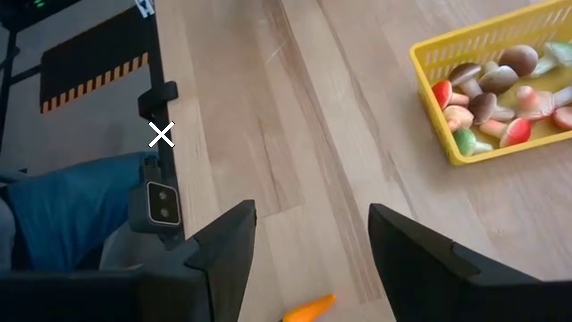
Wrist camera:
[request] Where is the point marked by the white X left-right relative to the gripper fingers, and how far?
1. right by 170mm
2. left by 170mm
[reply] 2.
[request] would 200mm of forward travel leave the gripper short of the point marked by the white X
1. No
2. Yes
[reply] 2.
